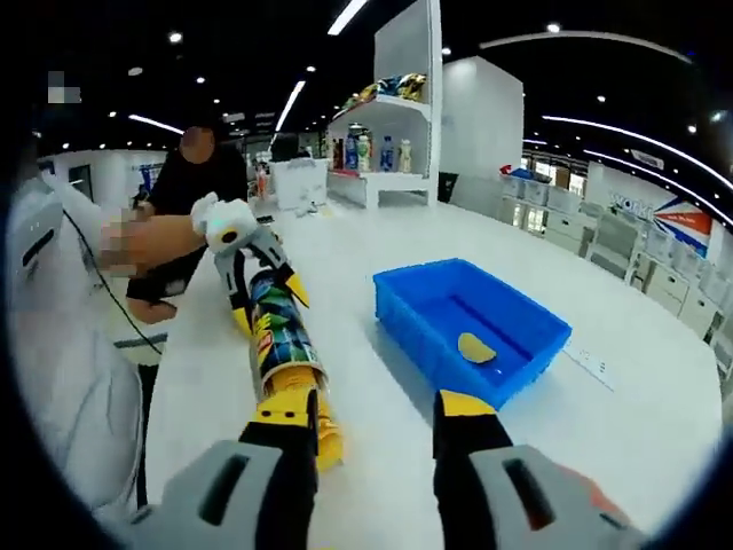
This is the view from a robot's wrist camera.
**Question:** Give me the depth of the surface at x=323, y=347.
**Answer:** Roughly 12.0 inches.

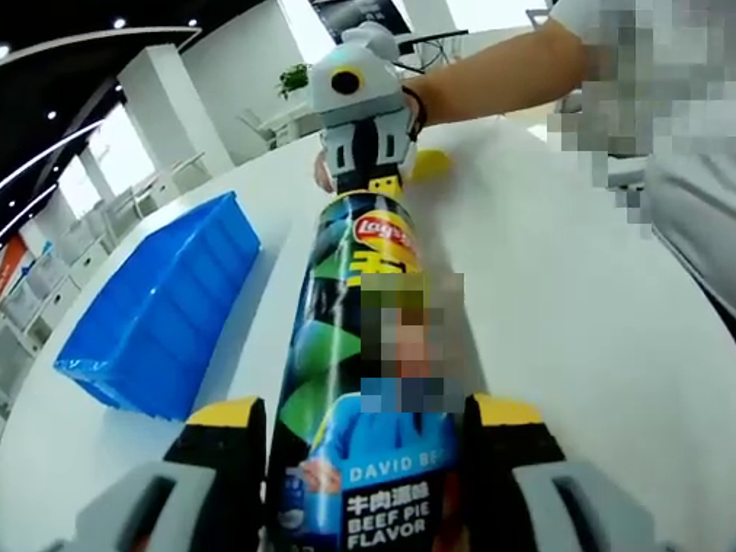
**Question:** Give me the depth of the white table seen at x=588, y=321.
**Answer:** Roughly 5.3 inches.

